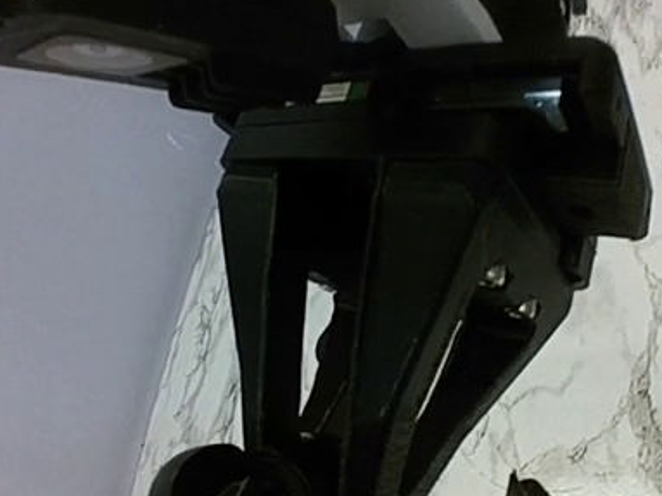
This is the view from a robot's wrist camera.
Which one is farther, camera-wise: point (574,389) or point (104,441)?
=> point (104,441)
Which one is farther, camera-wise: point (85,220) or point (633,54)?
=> point (85,220)
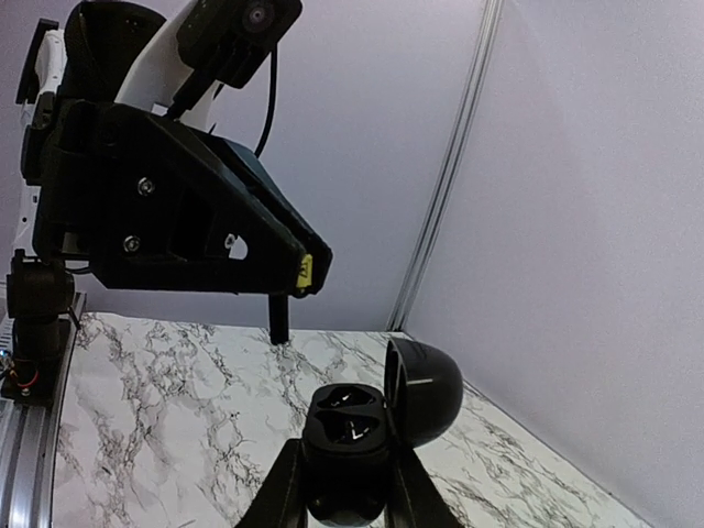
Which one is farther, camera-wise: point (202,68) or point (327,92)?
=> point (327,92)
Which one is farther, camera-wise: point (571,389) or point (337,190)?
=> point (337,190)
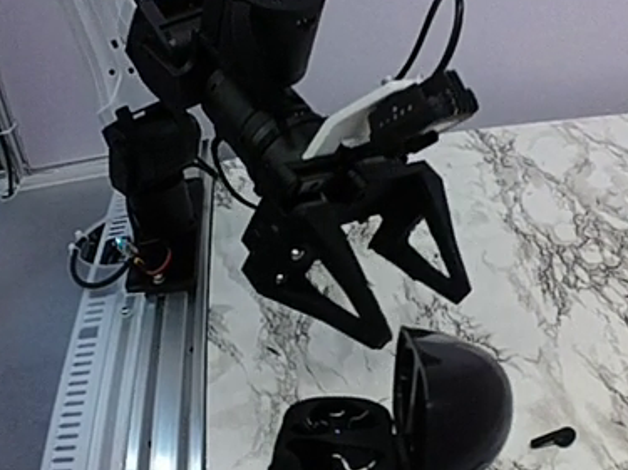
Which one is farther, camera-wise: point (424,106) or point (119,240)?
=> point (119,240)
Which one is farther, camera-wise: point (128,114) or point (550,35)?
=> point (550,35)
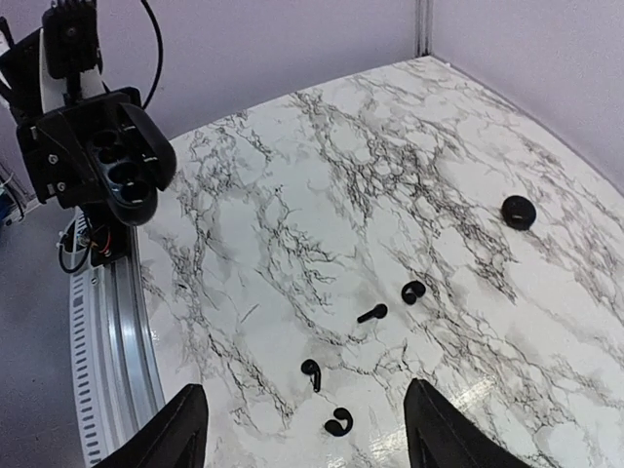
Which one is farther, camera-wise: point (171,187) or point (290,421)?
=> point (171,187)
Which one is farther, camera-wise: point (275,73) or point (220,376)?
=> point (275,73)
